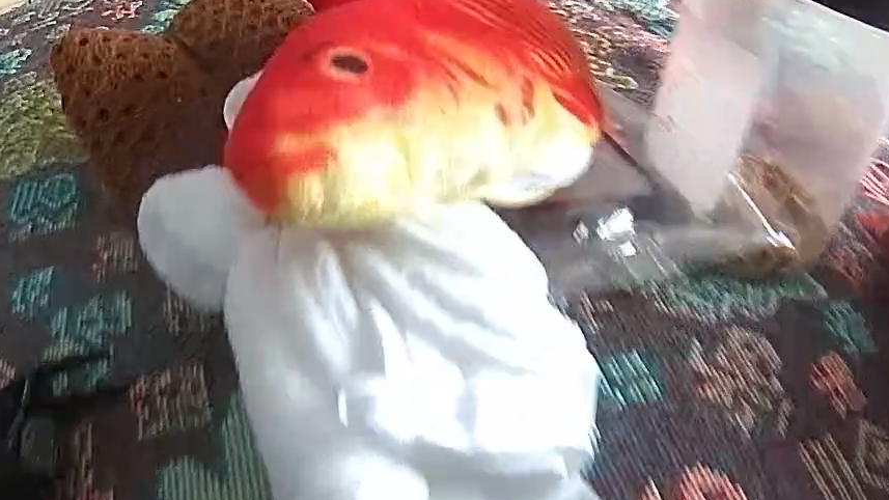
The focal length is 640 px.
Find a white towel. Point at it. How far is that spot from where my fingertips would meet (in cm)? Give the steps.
Where the fingertips would meet: pixel (423, 496), depth ≈ 13.1 cm
White towel: pixel (416, 386), depth ≈ 11.1 cm
Forward = object depth − fingertip depth = 11.1 − 13.1 = -2.0 cm
Right of the fingertips ≈ -0.1 cm
Down from the fingertips ≈ -2.5 cm
Total distance = √(forward² + right² + down²) = √((-2.0)² + (-0.1)² + (-2.5)²) = 3.2 cm
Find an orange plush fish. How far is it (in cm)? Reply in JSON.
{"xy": [427, 86], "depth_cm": 11.9}
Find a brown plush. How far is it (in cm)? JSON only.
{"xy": [140, 95], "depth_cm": 18.9}
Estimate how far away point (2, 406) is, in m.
0.142
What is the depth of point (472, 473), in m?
0.114
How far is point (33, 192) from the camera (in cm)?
22.9
